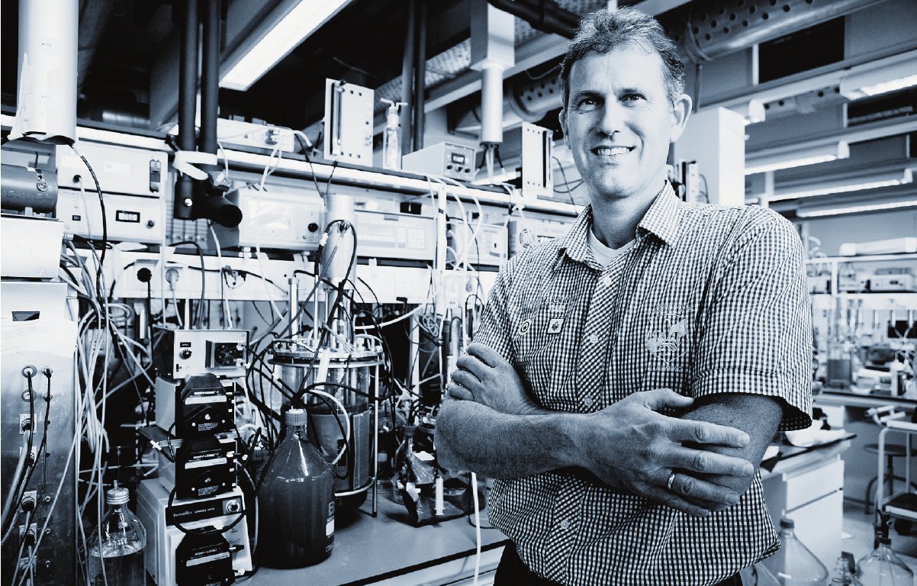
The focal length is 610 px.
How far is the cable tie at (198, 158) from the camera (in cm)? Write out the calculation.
Endpoints: (174, 157), (216, 165)
Actual span ~ 12.6 cm
Apparent span = sqrt((216 - 174)**2 + (165 - 157)**2) = 43 px
Distance from the camera = focal length * actual span / apparent span = 610 * 12.6 / 43 = 178.7 cm
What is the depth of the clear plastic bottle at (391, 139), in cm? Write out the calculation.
Endpoints: (391, 100), (391, 170)
Actual span ~ 27.9 cm
Apparent span = 170 - 100 = 70 px
Distance from the camera = focal length * actual span / apparent span = 610 * 27.9 / 70 = 243.1 cm
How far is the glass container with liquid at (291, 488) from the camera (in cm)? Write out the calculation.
Endpoints: (296, 408), (295, 568)
Actual span ~ 35.8 cm
Apparent span = sqrt((296 - 295)**2 + (568 - 408)**2) = 160 px
Distance from the camera = focal length * actual span / apparent span = 610 * 35.8 / 160 = 136.5 cm
